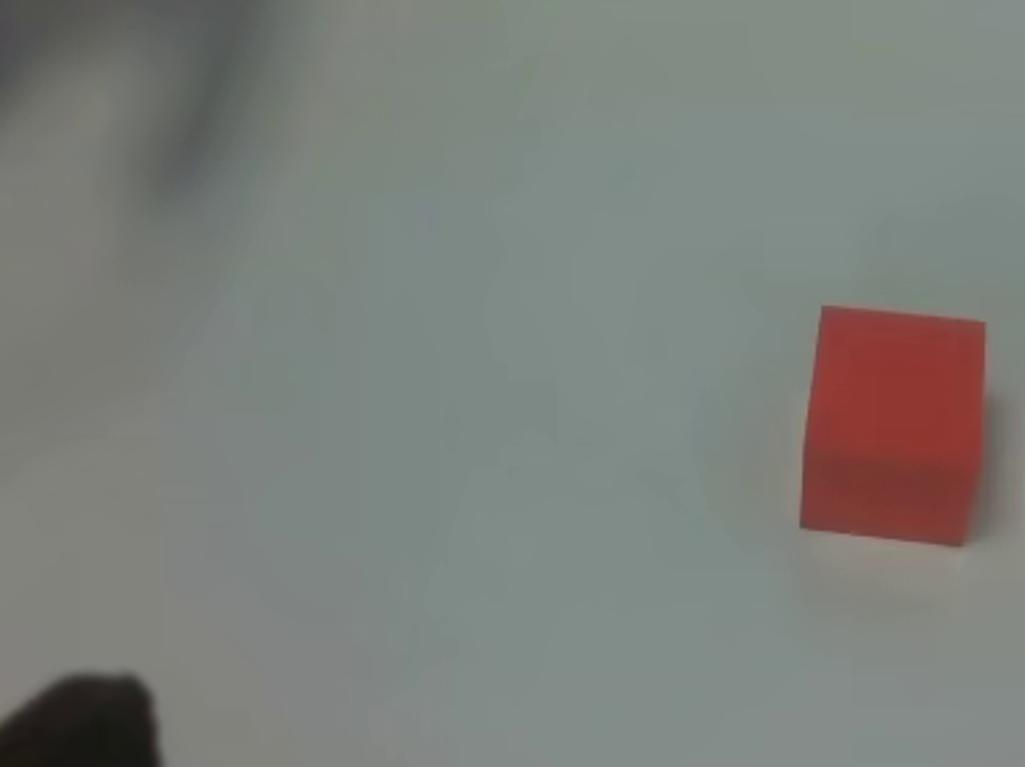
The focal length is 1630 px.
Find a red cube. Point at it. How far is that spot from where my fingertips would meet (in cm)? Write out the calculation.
Where the fingertips would meet: at (718, 730), depth ≈ 12.0 cm
Red cube: at (894, 422), depth ≈ 37.3 cm
Ahead = object depth − fingertip depth = 37.3 − 12.0 = 25.3 cm
Right of the fingertips ≈ 4.6 cm
Down from the fingertips ≈ -0.7 cm
Distance = √(ahead² + right² + down²) = √(25.3² + 4.6² + (-0.7)²) = 25.7 cm
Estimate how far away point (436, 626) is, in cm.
38.5
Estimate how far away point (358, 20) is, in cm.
52.2
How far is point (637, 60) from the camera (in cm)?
50.8
